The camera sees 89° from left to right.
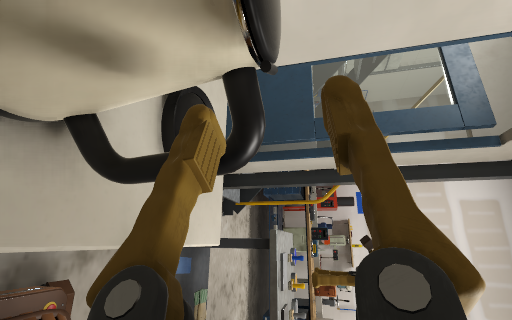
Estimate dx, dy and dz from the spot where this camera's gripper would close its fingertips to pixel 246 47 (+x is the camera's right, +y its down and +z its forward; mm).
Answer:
(-12, -42, 14)

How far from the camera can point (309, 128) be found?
1.67 metres

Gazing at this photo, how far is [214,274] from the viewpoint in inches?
105.22

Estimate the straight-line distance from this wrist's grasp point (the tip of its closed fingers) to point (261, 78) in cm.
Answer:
186.9

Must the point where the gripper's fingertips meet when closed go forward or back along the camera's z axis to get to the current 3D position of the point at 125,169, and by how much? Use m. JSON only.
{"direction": "forward", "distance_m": 0.075}

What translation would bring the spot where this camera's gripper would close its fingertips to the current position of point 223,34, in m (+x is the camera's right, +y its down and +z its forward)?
(-0.024, -0.045, 0.004)

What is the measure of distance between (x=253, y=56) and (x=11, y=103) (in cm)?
16.5

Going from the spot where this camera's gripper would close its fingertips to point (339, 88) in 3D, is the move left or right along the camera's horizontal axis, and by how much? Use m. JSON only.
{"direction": "right", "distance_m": 0.029}

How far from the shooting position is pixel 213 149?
12.7 centimetres

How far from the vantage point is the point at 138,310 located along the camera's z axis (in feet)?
0.20

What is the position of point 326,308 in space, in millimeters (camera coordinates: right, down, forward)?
(1798, 3788, 6682)

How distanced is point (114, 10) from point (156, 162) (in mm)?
105

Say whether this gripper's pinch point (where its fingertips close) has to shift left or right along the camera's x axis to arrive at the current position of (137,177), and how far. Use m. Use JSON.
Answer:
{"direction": "left", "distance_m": 0.101}

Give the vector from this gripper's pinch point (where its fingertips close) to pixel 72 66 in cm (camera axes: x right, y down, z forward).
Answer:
(-11.2, -3.2, 1.7)

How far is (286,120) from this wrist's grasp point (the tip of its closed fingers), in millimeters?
1624

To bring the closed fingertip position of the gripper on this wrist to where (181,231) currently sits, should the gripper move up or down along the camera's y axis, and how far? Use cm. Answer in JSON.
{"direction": "down", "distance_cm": 4.8}

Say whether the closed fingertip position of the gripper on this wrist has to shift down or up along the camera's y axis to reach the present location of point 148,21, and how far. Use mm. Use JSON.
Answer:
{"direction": "up", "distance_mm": 48}

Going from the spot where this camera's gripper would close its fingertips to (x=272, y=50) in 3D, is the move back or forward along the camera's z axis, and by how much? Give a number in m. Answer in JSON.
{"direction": "forward", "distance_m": 0.029}

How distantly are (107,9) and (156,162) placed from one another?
10.5 cm

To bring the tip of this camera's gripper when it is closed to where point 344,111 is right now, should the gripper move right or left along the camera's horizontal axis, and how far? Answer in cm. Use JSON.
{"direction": "right", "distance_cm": 2.8}
